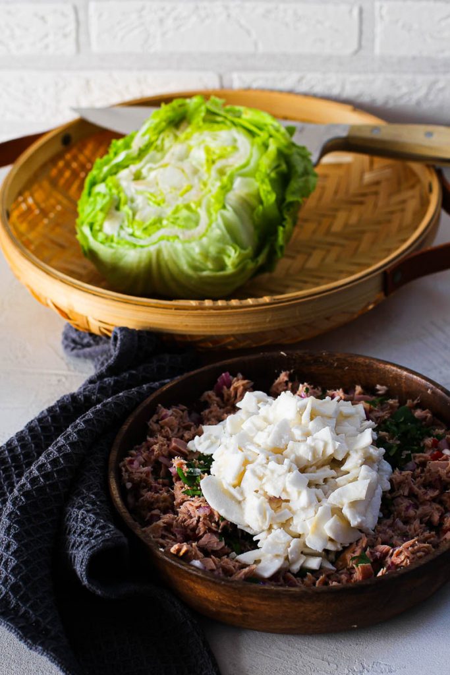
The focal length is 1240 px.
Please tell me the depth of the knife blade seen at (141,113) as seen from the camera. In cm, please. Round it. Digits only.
86

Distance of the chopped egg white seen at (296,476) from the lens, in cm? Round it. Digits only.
59

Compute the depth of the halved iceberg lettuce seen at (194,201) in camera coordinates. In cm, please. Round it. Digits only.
76

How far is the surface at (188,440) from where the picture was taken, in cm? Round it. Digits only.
65

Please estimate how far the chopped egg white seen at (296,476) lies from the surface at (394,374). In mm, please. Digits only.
109

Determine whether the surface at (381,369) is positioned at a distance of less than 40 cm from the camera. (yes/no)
No

